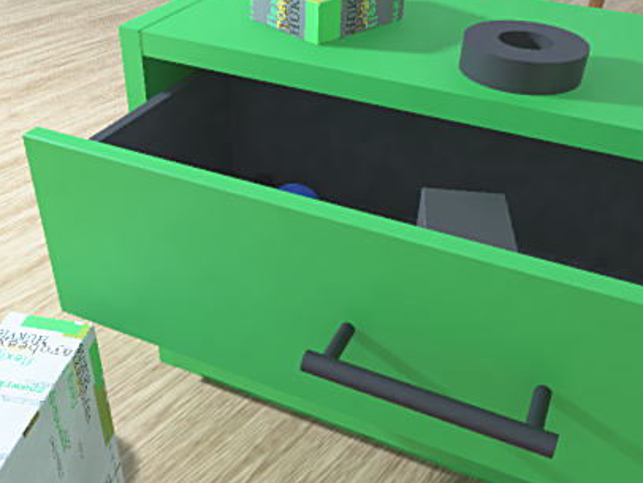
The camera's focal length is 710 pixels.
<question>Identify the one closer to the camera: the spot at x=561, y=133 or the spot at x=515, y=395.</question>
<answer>the spot at x=515, y=395</answer>
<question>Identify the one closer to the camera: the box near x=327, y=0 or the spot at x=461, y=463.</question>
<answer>the box near x=327, y=0</answer>
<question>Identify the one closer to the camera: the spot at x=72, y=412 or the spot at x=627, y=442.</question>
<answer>the spot at x=627, y=442</answer>
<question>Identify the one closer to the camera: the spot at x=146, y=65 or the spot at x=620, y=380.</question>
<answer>the spot at x=620, y=380</answer>
